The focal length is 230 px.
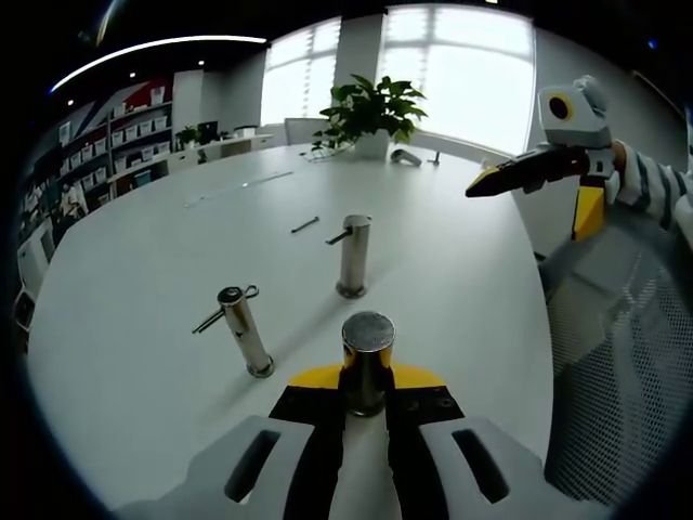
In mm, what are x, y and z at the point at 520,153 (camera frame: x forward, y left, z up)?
(1709, -1597, 1137)

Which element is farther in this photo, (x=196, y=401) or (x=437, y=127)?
(x=437, y=127)

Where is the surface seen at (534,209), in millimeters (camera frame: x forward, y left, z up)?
(1834, -1777, 581)

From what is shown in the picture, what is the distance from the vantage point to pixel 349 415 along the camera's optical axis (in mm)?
110

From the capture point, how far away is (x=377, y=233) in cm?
29.2

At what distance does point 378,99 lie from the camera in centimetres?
72.1

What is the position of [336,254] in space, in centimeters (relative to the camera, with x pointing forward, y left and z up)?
(24.4, 2.7, 1.3)

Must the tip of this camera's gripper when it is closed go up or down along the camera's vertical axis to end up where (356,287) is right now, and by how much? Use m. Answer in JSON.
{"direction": "up", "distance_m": 0.041}

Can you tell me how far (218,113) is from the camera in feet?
11.80

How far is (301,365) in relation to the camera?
0.13 metres

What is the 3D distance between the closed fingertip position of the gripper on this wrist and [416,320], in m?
0.07

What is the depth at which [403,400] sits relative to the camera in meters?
0.07

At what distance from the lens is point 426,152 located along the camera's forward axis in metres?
1.41

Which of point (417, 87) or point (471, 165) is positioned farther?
point (417, 87)

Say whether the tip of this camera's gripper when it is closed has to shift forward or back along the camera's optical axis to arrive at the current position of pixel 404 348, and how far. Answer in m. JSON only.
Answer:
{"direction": "forward", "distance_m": 0.037}

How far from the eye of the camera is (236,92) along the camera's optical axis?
129.40 inches

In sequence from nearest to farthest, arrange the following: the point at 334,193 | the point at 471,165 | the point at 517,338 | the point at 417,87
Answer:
1. the point at 517,338
2. the point at 334,193
3. the point at 471,165
4. the point at 417,87

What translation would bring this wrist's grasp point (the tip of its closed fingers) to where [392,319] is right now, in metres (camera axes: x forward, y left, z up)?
(0.059, -0.020, 0.017)

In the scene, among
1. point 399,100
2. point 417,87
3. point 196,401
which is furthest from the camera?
point 417,87

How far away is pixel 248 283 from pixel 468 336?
19.4cm

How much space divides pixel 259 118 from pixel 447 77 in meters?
3.36

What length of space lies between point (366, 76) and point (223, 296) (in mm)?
2999

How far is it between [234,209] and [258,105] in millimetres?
4439

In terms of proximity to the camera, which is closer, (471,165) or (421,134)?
(471,165)

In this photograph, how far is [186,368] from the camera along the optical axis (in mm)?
112

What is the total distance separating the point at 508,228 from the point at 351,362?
42.8 cm

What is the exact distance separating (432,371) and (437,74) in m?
2.74
